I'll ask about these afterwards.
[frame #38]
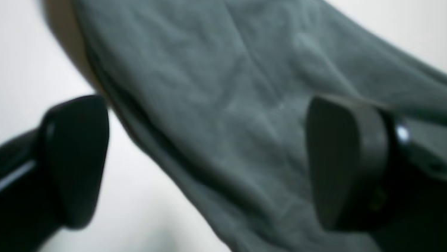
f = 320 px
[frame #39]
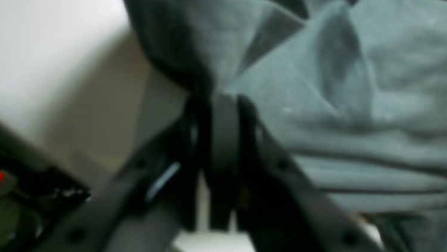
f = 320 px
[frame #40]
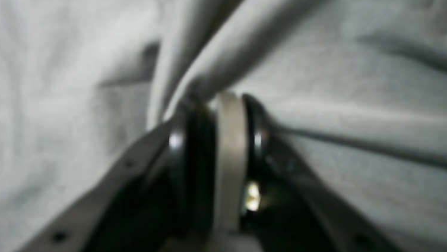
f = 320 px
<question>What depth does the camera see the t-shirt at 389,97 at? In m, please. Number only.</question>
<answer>0.112</answer>
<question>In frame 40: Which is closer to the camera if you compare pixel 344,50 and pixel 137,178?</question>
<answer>pixel 137,178</answer>
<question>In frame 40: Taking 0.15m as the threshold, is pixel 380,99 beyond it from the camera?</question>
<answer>no</answer>
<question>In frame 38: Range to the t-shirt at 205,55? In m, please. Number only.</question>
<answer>0.192</answer>
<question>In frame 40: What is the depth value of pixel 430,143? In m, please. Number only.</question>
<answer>0.105</answer>
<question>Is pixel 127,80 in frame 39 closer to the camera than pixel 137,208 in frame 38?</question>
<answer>yes</answer>
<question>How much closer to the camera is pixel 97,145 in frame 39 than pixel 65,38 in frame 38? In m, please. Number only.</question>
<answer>0.043</answer>
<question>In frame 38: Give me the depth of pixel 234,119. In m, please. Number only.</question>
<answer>0.196</answer>
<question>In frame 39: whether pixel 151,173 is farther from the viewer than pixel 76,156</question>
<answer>no</answer>
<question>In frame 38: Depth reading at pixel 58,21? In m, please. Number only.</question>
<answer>0.186</answer>
